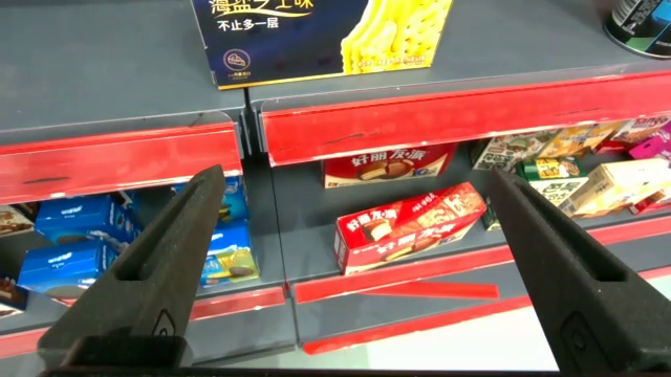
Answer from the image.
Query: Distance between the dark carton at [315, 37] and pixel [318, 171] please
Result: ~46.4 cm
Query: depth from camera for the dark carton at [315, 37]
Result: ~21.9 cm
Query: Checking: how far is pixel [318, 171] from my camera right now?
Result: ~67.9 cm
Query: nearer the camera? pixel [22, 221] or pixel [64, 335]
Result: pixel [64, 335]
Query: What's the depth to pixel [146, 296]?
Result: ~7.1 cm
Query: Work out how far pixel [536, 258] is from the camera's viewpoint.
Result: ~9.2 cm
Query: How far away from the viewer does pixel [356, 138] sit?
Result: ~25.5 cm
